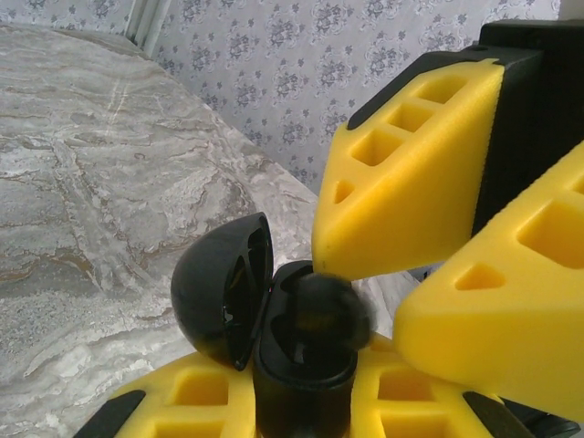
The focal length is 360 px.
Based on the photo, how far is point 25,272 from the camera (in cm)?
26.5

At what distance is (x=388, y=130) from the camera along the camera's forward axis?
0.087 m

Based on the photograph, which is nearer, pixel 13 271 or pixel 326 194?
pixel 326 194

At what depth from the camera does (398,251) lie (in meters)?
0.093

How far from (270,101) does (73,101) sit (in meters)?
0.339

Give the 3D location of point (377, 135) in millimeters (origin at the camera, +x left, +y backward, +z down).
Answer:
(-20, -90, -21)

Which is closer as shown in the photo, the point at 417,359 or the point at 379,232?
the point at 417,359

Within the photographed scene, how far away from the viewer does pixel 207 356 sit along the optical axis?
0.216ft

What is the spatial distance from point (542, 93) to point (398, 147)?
0.050 m

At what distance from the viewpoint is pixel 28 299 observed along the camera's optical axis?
25.3cm

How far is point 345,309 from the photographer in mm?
62

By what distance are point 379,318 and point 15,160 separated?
44.0 centimetres

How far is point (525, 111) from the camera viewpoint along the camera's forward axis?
0.326ft

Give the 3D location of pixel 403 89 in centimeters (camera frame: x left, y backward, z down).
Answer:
(-2.9, -9.6, -3.5)

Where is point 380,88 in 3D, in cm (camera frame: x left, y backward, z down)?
(-14.0, -60.0, -22.1)

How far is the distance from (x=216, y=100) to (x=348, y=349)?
0.720m

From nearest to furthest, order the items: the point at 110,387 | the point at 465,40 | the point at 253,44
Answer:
the point at 110,387
the point at 465,40
the point at 253,44

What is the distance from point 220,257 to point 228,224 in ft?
0.052

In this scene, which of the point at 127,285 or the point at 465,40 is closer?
the point at 127,285

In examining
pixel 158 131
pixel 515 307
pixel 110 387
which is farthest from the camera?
pixel 158 131

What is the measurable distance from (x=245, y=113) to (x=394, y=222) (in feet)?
2.175

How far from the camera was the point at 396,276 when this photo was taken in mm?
582

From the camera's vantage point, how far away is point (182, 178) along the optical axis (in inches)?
17.71
